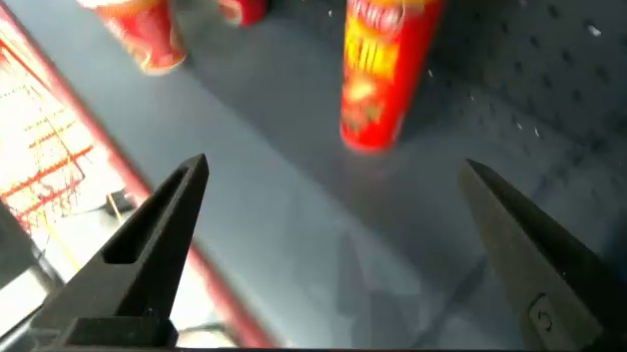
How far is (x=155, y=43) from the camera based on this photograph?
386mm

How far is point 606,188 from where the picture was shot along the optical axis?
297 mm

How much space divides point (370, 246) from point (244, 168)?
162 millimetres

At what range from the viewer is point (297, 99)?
1.341ft

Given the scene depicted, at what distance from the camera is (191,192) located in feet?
0.339

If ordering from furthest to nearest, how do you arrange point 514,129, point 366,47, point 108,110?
point 108,110 → point 514,129 → point 366,47

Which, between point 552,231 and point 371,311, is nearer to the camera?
point 552,231

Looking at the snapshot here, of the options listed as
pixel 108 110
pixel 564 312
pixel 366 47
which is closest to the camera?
pixel 564 312

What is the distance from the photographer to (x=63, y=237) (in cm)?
118.3

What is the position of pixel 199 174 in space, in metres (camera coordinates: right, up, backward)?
(-0.039, 0.001, -0.111)

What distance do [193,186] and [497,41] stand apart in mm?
291

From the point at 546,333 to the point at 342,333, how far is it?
0.727ft

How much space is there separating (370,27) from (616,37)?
0.546ft

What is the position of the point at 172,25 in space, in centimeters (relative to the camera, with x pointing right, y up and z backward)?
(-17.1, 18.2, -38.9)

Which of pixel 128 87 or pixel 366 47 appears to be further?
pixel 128 87

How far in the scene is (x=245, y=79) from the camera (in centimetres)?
43.3

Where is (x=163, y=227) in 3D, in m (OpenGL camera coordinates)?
(-0.039, -0.014, -0.084)

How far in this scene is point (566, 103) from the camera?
0.273 metres

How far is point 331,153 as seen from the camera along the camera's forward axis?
1.197ft

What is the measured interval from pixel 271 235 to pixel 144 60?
0.910ft

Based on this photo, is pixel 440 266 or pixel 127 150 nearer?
pixel 440 266

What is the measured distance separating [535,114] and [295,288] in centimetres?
27.3

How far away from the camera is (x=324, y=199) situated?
13.26 inches
